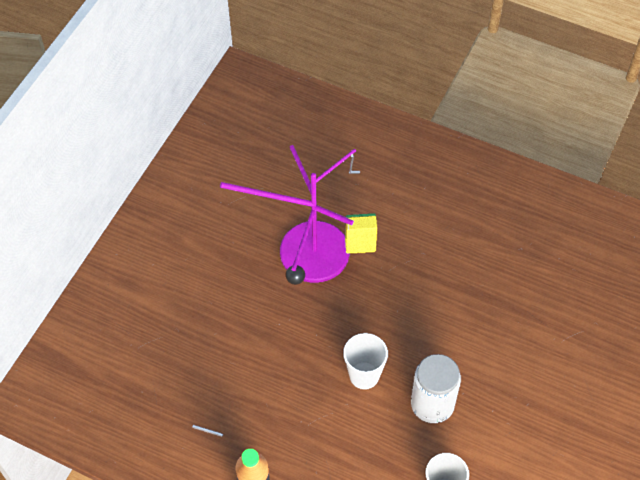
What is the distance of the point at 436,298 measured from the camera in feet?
8.05

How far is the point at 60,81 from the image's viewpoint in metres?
2.12

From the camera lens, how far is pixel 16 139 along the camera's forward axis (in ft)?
6.72

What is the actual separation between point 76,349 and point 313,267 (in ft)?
1.72

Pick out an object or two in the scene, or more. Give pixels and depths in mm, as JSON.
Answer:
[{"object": "sponge", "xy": [361, 233], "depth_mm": 2357}, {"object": "bottle", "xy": [252, 466], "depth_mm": 2085}]

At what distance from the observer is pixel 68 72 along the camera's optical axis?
2.13 meters

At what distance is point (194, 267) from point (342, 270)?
31.8 cm

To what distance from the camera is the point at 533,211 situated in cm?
256.5

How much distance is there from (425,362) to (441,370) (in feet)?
0.11

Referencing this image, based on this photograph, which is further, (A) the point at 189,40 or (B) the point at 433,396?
(A) the point at 189,40

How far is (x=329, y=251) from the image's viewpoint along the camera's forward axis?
2498 mm

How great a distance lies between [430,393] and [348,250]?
0.38 meters

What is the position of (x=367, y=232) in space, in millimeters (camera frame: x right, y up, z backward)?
(96, 15, -2355)

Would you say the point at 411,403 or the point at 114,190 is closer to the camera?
the point at 411,403

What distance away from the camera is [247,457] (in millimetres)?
2083

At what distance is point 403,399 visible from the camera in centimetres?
233.3

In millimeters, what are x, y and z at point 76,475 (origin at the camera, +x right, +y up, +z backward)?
(-611, -591, -2910)
